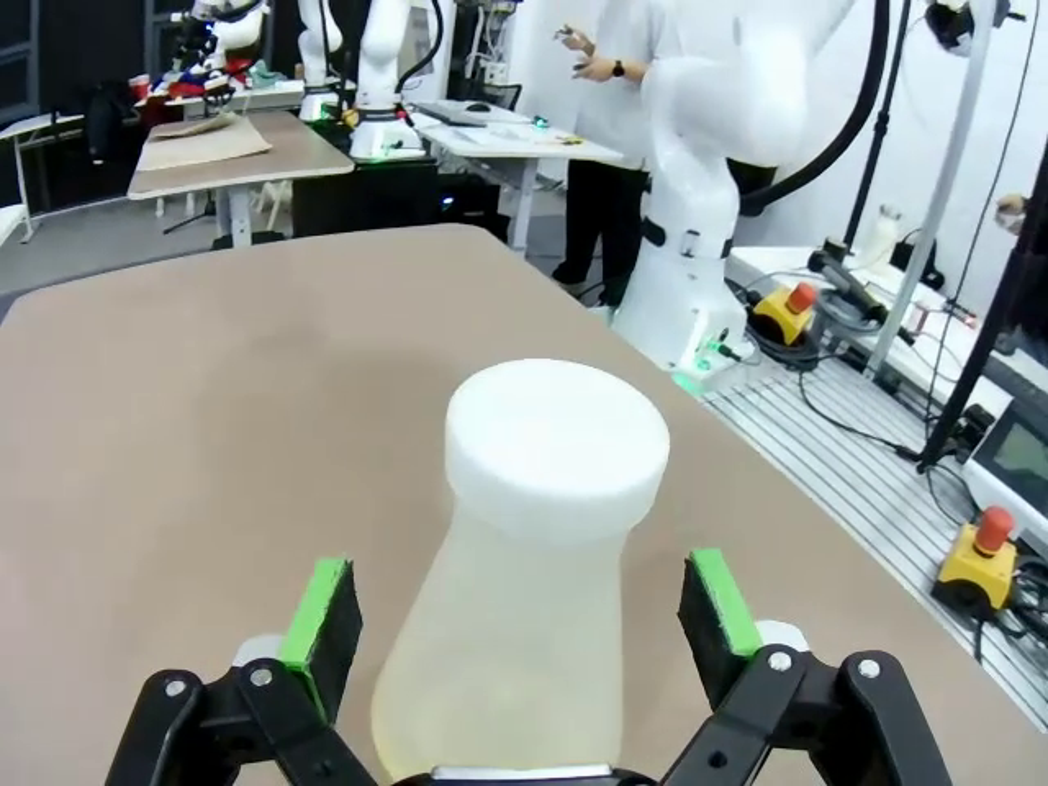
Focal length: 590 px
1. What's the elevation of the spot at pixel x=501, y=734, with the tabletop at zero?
roughly 0.08 m
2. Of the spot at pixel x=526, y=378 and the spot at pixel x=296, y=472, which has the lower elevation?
the spot at pixel x=296, y=472
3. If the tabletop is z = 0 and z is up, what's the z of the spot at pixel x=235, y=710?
roughly 0.15 m
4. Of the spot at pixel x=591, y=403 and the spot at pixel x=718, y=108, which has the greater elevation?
the spot at pixel x=718, y=108
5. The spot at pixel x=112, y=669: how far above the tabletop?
roughly 0.00 m
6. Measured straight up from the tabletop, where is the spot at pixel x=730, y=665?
roughly 0.15 m
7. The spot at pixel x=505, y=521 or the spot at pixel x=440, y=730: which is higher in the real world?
the spot at pixel x=505, y=521
